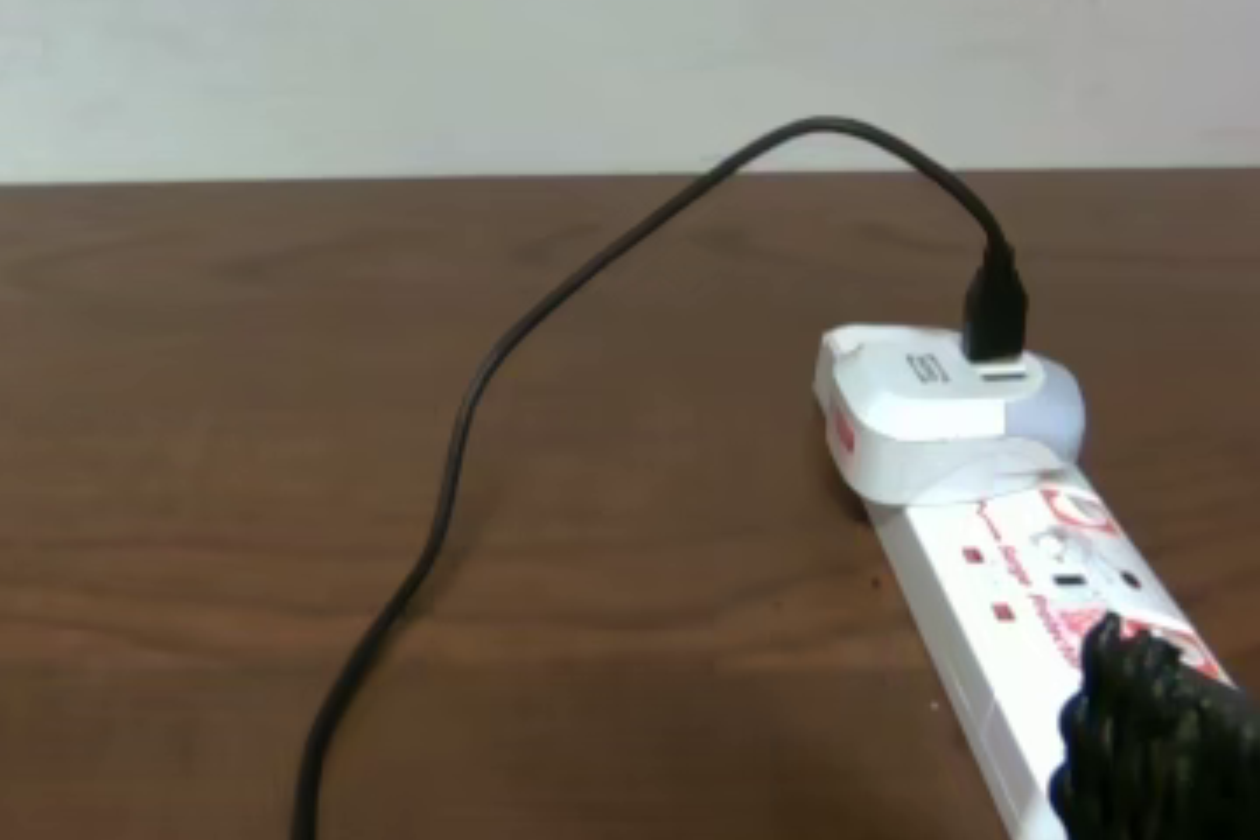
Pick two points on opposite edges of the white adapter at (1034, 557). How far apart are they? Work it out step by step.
Physical span ≈ 6.3 cm
Endpoints: (914, 613), (1114, 521)
Span in pixels = √((1114 − 914)² + (613 − 521)²) = 220 px
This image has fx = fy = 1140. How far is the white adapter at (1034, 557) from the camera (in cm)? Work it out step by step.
Distance from the camera = focal length × physical span / span in pixels = 1140 × 6.3 / 220 = 32.6 cm
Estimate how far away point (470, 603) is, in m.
0.34
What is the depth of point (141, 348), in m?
0.47
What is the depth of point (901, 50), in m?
0.58
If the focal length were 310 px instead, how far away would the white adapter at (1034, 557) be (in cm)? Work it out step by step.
Distance from the camera = focal length × physical span / span in pixels = 310 × 6.3 / 220 = 8.9 cm
